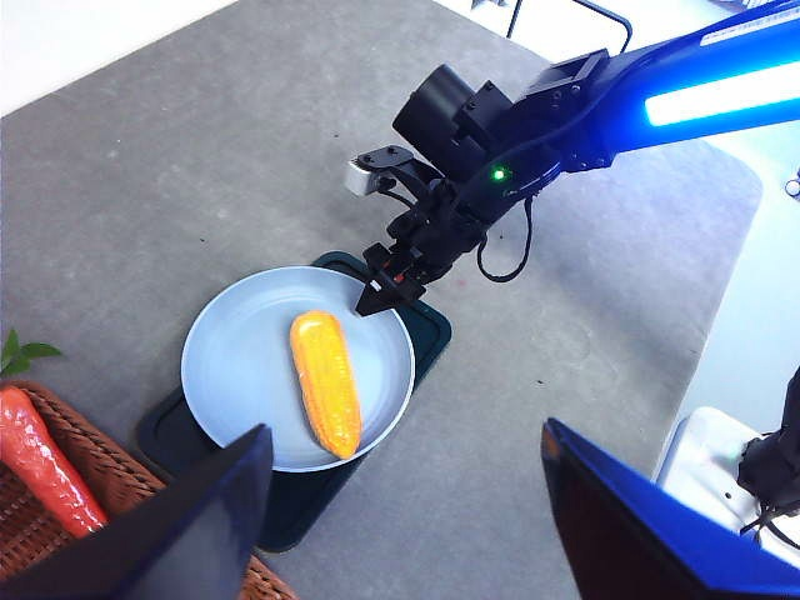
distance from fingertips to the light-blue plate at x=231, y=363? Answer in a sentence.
Measured from the fingertips, the light-blue plate at x=231, y=363 is 17.1 inches away.
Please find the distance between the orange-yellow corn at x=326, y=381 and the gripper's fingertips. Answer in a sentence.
The distance separating the orange-yellow corn at x=326, y=381 from the fingertips is 14.6 inches.
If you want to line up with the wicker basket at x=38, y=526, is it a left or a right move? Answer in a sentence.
With respect to the fingers, the wicker basket at x=38, y=526 is located on the left.
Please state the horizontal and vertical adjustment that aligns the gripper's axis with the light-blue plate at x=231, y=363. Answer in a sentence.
The sideways and vertical offset from the gripper's axis to the light-blue plate at x=231, y=363 is 6.5 inches left and 6.5 inches down.
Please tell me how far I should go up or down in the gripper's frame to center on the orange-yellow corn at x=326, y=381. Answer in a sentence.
In the gripper frame, the vertical correction needed to align with the orange-yellow corn at x=326, y=381 is 6.5 inches down.
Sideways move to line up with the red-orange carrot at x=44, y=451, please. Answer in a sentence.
The left/right gap between the gripper fingers and the red-orange carrot at x=44, y=451 measures 10.0 inches left.
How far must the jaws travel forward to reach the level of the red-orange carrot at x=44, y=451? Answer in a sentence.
The forward offset of the red-orange carrot at x=44, y=451 from the gripper's fingertips along the tool axis is 9.0 inches.
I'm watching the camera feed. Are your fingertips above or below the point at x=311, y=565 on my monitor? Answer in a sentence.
In the photo, the fingertips are above the point at x=311, y=565.
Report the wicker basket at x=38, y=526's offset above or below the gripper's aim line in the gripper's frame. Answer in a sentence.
The gripper's vertical error to the wicker basket at x=38, y=526, expressed in its own frame, is 9.0 inches down.
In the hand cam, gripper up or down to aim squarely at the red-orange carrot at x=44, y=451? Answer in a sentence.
For the jaws to point directly at the red-orange carrot at x=44, y=451, the camera frame direction is down.
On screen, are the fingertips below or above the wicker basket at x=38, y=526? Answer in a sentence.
The fingertips appear above the wicker basket at x=38, y=526 in the picture.
